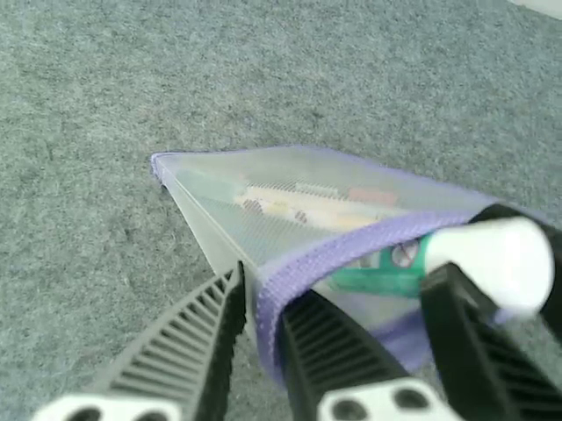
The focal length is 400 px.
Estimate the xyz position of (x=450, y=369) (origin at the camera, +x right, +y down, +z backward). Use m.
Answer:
(0.041, 0.038, -0.096)

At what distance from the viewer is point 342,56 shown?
370mm

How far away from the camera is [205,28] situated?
0.335m

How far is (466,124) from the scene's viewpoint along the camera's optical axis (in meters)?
0.393

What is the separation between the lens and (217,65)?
329 millimetres

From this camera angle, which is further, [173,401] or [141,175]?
[141,175]

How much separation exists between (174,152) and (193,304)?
8.22 inches

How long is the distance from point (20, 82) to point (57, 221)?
10.5cm

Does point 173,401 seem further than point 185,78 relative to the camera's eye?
No

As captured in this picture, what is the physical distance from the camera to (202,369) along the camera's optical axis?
0.279 ft

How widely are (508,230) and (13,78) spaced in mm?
319

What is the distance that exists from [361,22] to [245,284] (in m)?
0.345

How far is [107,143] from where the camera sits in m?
0.286

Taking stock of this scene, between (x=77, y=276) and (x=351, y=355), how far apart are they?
223 millimetres

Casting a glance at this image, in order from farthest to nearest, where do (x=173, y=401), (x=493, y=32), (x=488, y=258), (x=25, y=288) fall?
(x=493, y=32), (x=25, y=288), (x=488, y=258), (x=173, y=401)

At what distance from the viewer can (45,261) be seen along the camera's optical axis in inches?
10.04

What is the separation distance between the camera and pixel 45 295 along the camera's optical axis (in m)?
0.250

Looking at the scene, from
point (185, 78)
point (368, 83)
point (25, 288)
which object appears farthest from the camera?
point (368, 83)

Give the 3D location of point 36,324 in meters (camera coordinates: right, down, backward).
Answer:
(-0.149, 0.070, -0.245)

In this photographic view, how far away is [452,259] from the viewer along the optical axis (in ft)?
0.344

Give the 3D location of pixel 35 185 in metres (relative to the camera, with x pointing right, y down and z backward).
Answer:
(-0.162, -0.017, -0.265)

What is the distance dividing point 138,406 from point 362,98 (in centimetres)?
34.0

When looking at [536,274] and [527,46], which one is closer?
[536,274]
